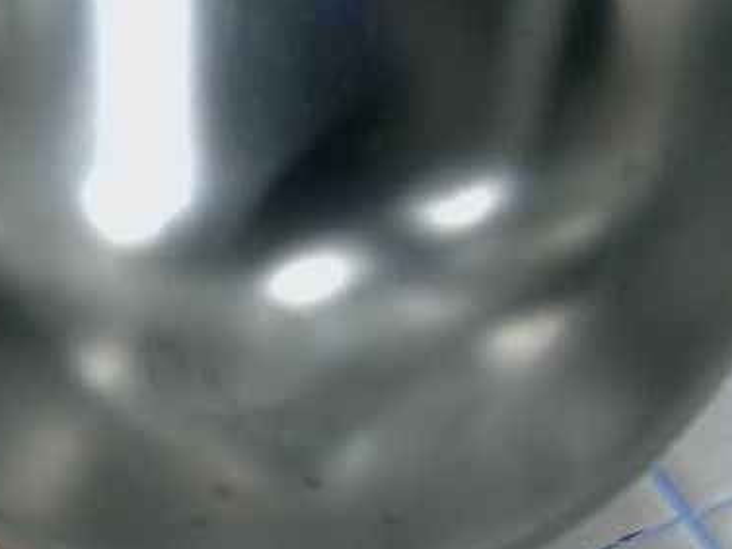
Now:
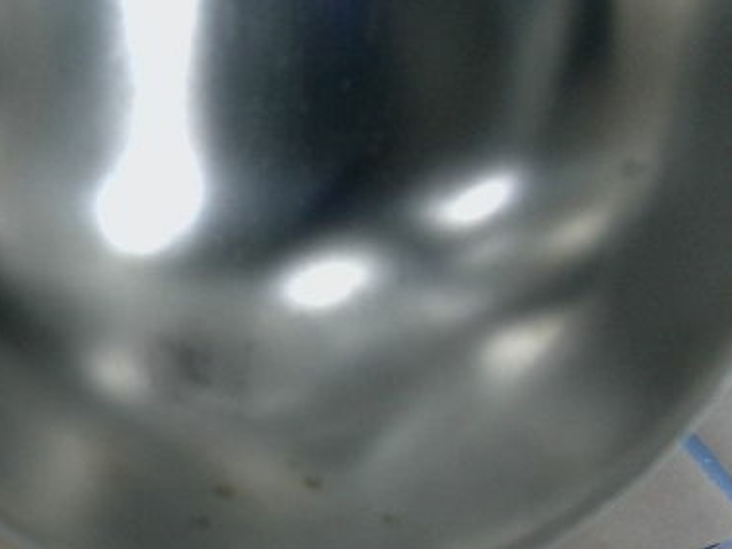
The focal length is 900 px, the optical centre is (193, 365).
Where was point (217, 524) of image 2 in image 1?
moved
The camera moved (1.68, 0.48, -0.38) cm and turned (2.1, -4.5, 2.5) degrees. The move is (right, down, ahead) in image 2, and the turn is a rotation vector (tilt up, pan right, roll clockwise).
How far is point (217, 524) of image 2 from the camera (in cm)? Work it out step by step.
Same point in image 1: it moved, so can't triangulate
Estimated depth: about 10.2 cm
